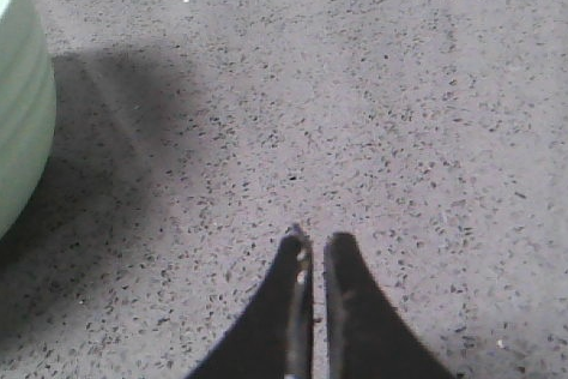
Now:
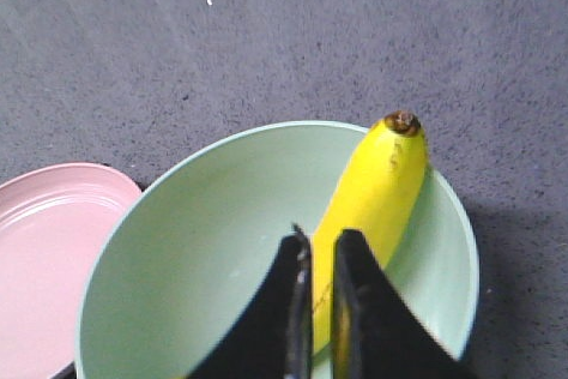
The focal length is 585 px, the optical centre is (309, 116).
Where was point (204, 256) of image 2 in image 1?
out of view
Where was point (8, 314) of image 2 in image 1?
out of view
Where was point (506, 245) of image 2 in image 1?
[154, 66]
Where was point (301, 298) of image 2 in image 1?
on the gripper
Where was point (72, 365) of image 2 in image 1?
out of view
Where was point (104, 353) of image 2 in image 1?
out of view
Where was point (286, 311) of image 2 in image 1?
on the gripper
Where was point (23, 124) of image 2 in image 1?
out of view
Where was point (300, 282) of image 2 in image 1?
on the gripper
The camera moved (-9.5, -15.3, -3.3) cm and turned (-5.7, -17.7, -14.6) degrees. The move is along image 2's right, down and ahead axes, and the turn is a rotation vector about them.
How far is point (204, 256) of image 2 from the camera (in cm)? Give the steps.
Match in image 1: out of view, so can't triangulate
Depth by eye ≈ 36.6 cm
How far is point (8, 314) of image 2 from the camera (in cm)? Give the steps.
Match in image 1: out of view, so can't triangulate
Depth by eye ≈ 42.2 cm
